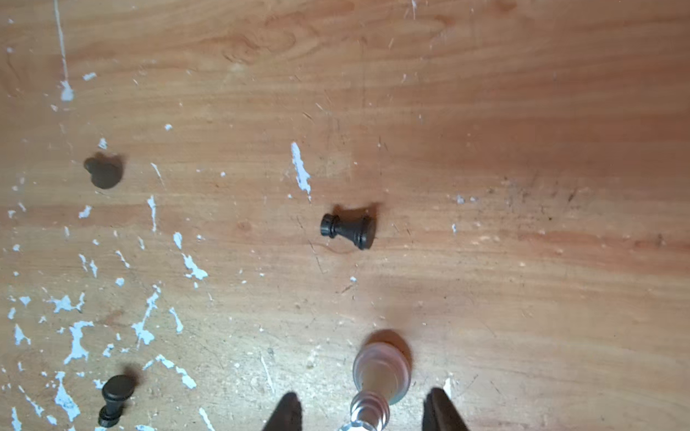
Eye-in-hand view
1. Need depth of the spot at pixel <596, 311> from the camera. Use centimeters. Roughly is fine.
18 cm
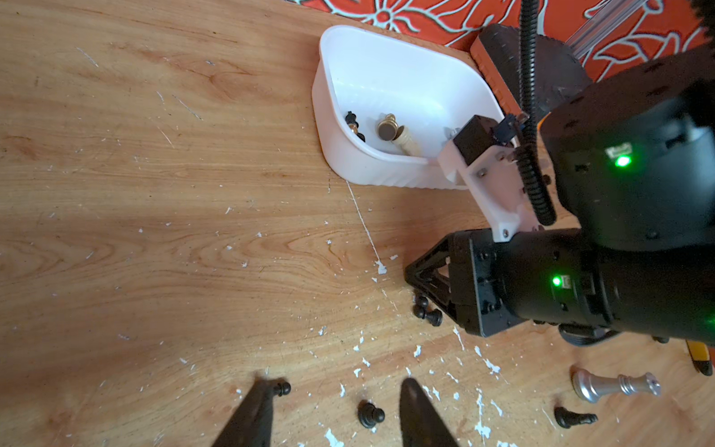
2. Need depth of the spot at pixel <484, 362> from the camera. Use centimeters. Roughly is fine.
31 cm
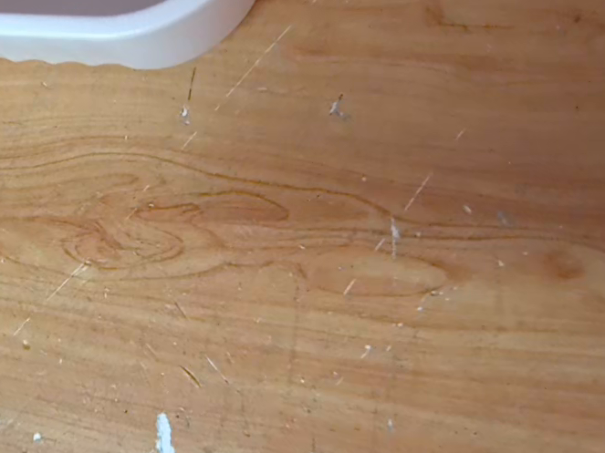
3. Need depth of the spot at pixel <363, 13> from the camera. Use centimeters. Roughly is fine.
23 cm
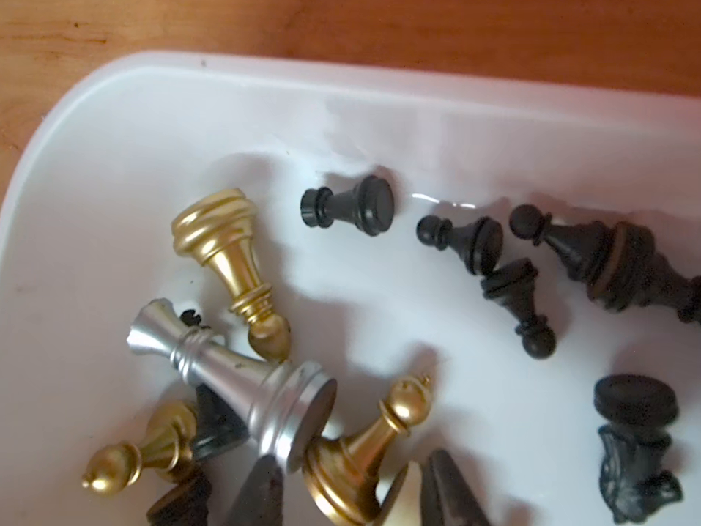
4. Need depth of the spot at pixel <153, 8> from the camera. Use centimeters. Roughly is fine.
21 cm
